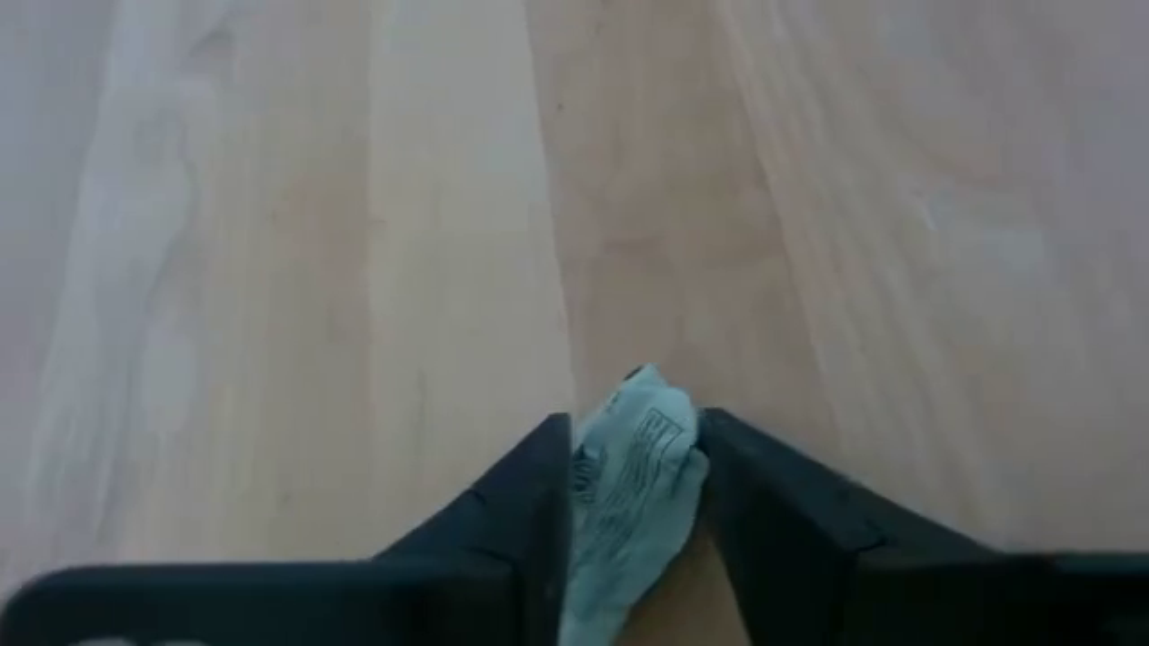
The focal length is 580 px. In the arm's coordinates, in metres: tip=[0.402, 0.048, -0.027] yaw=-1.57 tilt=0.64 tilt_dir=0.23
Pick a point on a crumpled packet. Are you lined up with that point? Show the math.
Crumpled packet: at (632, 447)
Going straight down, the gripper lands at: (632, 430)
Gap right in the image ≈ 0.002 m
Gap up in the image ≈ -0.004 m
Image right, in the arm's axes = (cos(yaw), sin(yaw)) = (cos(-1.57), sin(-1.57)) = (0.001, -1.000)
Image up, in the arm's axes = (-sin(yaw), cos(yaw)) = (1.000, 0.001)
Move = gap right × image right + gap up × image up = 0.002 × (0.001, -1.000) + (-0.004) × (1.000, 0.001) = (-0.004, -0.002) m
Goal = tip + move = (0.402, 0.048) + (-0.004, -0.002) = (0.398, 0.046) m
Distance to move = √((-0.004)² + (-0.002)²) = 0.004 m
Lined up (within 0.02 m)? 0.004 < 0.02, so yes
